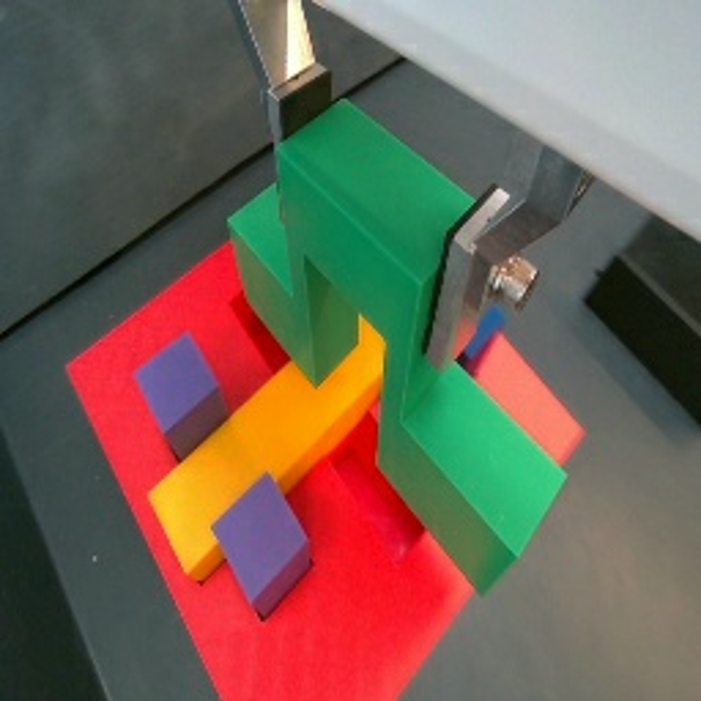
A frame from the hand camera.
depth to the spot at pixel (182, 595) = 0.220 m
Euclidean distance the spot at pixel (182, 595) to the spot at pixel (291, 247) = 0.150 m
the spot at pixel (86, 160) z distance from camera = 0.333 m
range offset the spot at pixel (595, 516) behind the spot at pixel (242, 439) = 0.078 m
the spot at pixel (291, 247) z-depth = 0.167 m
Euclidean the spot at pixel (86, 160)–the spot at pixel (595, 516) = 0.431 m
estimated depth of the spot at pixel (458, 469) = 0.153 m
